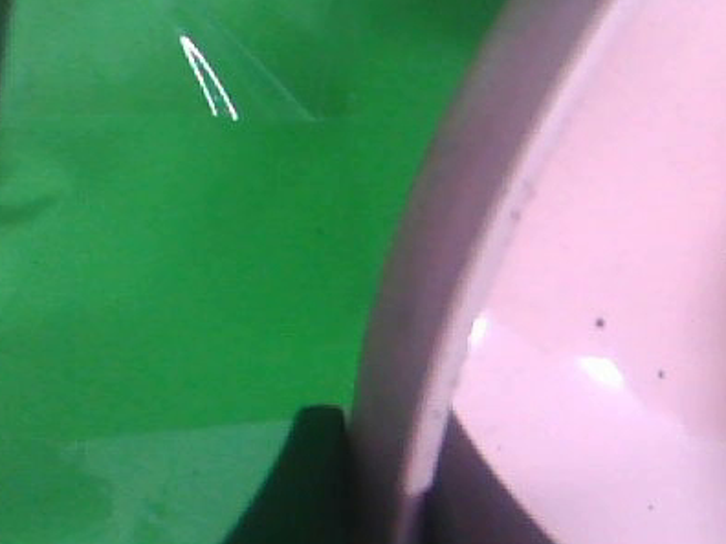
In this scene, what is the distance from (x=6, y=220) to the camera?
0.615ft

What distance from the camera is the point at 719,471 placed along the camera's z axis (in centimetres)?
15.7

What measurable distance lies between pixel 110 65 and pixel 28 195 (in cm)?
3.2

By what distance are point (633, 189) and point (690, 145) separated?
0.011 m

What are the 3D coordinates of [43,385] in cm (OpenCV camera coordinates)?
(-7.0, 2.5, 20.3)

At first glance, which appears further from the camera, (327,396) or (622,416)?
(327,396)

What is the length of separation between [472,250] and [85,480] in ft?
0.526

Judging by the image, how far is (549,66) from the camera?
3.23 inches

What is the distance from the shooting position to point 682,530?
0.508 ft

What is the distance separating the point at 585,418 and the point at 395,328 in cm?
5.5

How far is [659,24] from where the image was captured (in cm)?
11.5

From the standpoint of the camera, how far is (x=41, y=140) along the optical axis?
185 millimetres

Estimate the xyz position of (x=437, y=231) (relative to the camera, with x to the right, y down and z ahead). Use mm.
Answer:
(7, -4, 90)

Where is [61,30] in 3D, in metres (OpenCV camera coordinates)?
(-0.060, -0.048, 0.180)

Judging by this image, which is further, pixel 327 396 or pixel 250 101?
pixel 327 396

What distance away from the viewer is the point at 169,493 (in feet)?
0.756

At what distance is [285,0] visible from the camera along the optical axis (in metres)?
0.203

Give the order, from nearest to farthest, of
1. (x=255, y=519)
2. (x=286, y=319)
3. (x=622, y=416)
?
(x=255, y=519)
(x=622, y=416)
(x=286, y=319)

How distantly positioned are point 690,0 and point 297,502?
78 mm

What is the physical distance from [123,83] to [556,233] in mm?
108

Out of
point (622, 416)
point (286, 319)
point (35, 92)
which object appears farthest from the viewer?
point (286, 319)

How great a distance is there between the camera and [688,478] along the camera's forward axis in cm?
15.4

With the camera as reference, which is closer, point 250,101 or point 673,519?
point 673,519
